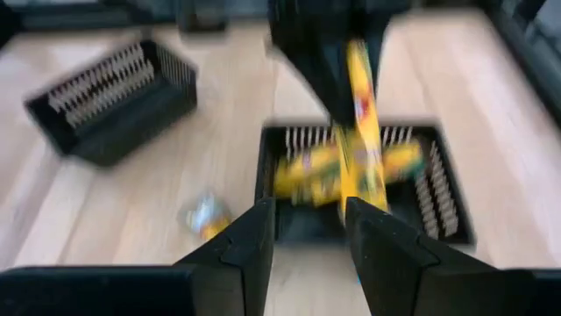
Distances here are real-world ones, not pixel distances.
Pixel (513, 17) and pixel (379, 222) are 18.0in apart.
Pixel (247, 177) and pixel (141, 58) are 8.2in apart.
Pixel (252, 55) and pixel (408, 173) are 10.5in apart.
